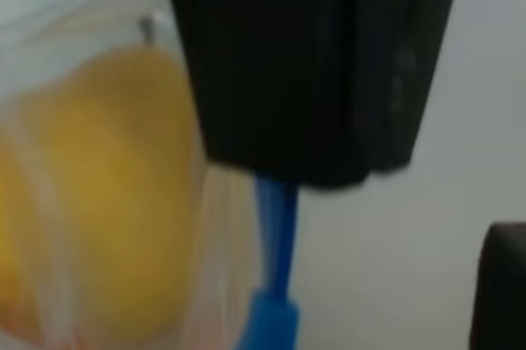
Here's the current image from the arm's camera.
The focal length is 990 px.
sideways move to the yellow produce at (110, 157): left by 2.9cm
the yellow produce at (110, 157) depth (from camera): 26.2cm
